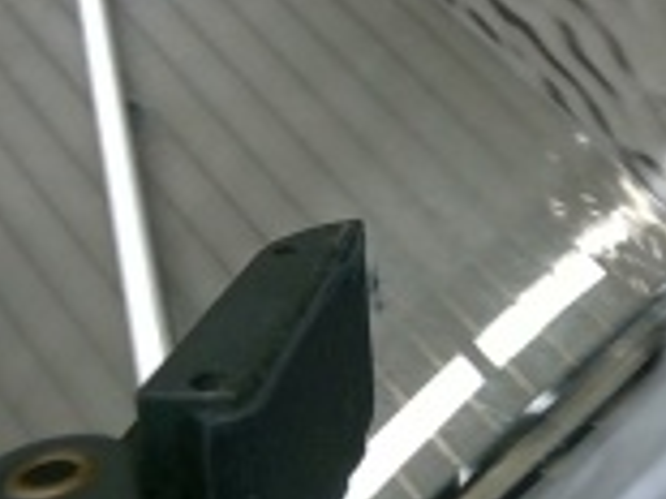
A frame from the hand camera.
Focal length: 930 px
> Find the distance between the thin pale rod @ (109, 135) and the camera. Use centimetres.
23.4
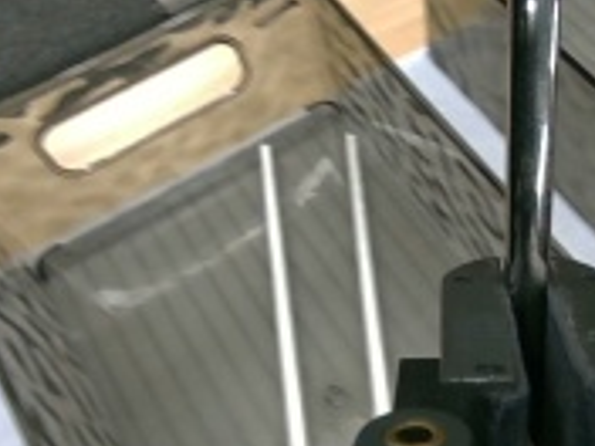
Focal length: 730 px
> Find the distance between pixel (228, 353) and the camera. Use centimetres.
29.4
